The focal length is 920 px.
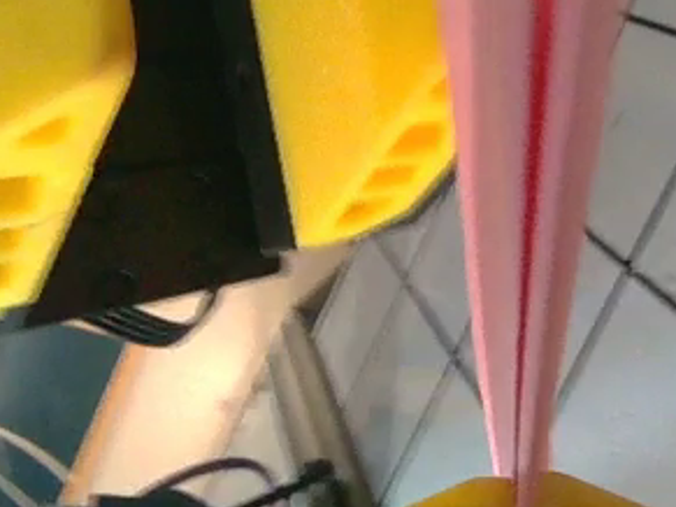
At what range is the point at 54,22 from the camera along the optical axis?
3.71 inches

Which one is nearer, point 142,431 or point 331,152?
point 331,152

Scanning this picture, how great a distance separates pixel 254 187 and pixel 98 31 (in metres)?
0.083

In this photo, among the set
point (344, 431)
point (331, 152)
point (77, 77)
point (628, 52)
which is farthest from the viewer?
point (344, 431)

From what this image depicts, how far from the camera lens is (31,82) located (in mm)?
95

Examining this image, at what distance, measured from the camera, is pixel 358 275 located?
26.24 inches

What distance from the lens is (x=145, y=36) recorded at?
6.62 inches

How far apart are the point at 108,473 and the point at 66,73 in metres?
0.754

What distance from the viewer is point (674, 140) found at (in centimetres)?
37.3

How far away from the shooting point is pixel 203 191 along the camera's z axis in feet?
0.570

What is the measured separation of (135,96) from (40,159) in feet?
0.213

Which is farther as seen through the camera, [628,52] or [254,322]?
[254,322]

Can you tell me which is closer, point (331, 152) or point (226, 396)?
point (331, 152)

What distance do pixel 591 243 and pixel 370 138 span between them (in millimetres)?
295

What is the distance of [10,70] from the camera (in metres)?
0.095

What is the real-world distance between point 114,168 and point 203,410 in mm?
655

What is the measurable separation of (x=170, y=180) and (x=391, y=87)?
56 mm

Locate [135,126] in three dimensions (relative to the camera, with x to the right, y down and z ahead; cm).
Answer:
(-3.5, -2.3, 16.8)

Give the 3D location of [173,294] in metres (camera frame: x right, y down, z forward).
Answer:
(-0.029, 0.007, 0.171)

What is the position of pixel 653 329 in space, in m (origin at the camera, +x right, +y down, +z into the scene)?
(0.125, 0.030, 0.352)

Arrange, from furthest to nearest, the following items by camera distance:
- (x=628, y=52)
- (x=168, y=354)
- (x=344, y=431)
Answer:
(x=168, y=354) → (x=344, y=431) → (x=628, y=52)

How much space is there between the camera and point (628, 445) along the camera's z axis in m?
0.346

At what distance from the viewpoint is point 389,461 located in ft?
1.747
